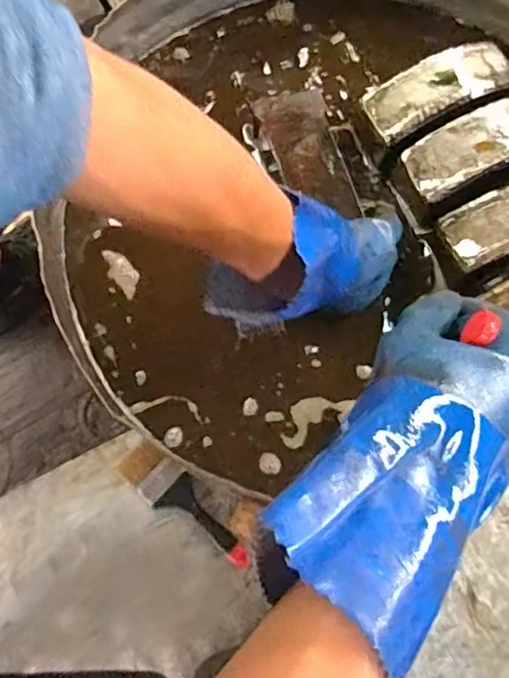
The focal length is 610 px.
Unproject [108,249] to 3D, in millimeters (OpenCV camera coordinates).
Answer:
(-144, -89, 593)

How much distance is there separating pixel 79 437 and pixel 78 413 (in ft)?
0.108

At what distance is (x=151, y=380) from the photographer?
56.1cm

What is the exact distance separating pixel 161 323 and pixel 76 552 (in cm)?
40.2

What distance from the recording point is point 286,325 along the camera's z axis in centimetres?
58.5

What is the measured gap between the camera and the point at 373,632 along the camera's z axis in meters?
0.237

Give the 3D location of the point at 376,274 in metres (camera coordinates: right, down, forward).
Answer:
(0.105, -0.056, 0.522)

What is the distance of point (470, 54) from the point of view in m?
0.575

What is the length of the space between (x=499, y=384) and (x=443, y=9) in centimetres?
55.6

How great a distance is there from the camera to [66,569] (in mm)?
812

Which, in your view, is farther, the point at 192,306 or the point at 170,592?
the point at 170,592

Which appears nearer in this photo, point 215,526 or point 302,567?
point 302,567

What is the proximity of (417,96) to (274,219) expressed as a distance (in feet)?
0.919

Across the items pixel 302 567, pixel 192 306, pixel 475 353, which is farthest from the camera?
pixel 192 306

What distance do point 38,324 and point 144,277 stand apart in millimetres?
360

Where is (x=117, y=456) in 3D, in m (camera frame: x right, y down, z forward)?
(-0.185, 0.156, 0.835)

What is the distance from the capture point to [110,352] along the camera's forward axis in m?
0.565

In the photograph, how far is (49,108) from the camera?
0.225 metres

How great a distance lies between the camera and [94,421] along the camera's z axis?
33.80 inches

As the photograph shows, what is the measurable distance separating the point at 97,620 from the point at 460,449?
66.5 cm

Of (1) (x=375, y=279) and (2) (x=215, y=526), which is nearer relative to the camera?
(1) (x=375, y=279)

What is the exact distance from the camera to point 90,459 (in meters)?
0.842

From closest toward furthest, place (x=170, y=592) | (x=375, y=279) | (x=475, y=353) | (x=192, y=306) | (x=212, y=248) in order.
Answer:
(x=475, y=353) < (x=212, y=248) < (x=375, y=279) < (x=192, y=306) < (x=170, y=592)
